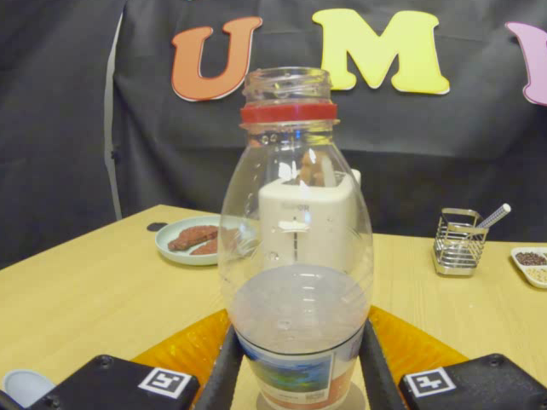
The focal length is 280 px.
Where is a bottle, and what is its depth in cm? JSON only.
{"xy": [296, 252], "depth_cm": 8.8}
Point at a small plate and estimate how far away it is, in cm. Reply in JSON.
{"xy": [210, 220], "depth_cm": 63.1}
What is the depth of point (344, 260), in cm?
9.3
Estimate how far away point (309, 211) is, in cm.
8.7
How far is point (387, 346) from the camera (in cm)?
9.8
